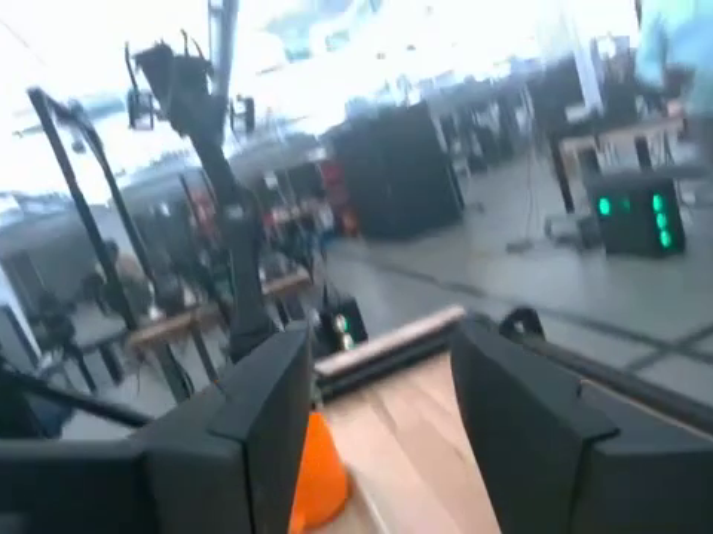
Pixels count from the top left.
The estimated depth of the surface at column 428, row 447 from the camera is fifty-eight centimetres.
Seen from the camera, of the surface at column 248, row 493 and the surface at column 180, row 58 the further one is the surface at column 180, row 58.
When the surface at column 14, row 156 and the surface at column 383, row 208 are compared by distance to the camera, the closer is the surface at column 14, row 156.
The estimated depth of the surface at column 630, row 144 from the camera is three hundred fifty-seven centimetres.
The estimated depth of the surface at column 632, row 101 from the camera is three hundred sixty-four centimetres.
